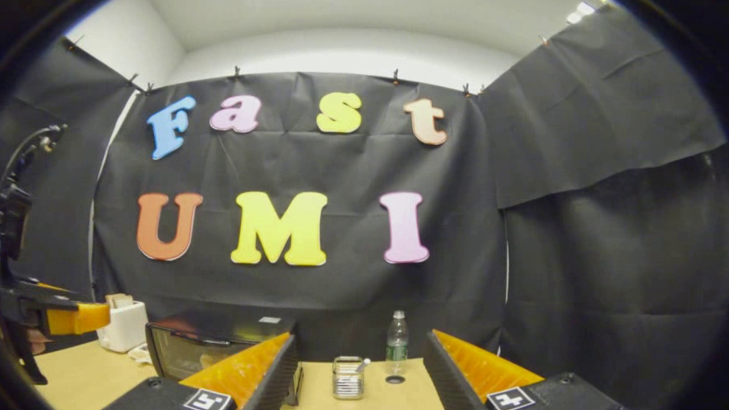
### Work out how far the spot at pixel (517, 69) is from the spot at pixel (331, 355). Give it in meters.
1.634 meters

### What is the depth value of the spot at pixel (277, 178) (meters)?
0.971 meters

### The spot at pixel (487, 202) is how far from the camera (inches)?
40.8 inches

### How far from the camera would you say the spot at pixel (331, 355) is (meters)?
0.781 meters

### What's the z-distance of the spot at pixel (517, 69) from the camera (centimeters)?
92.5 centimeters

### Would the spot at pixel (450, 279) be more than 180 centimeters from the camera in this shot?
no

